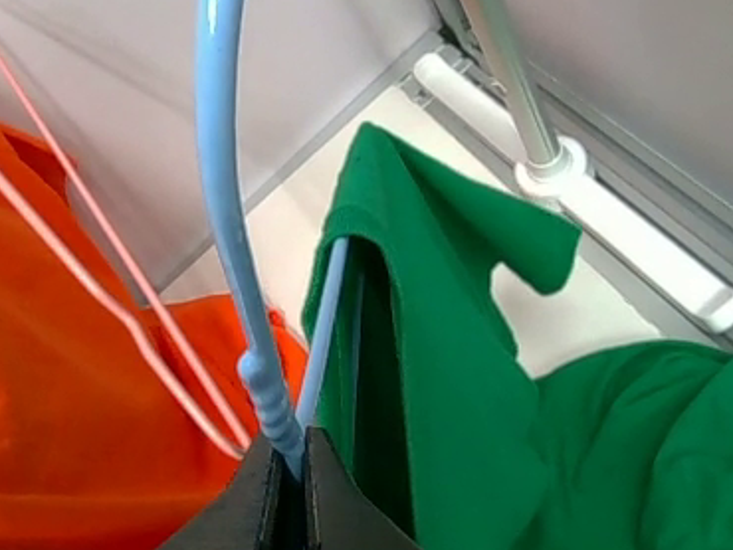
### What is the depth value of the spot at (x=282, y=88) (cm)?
73.2cm

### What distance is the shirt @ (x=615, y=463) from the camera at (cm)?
49.7cm

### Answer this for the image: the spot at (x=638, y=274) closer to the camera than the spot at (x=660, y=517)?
no

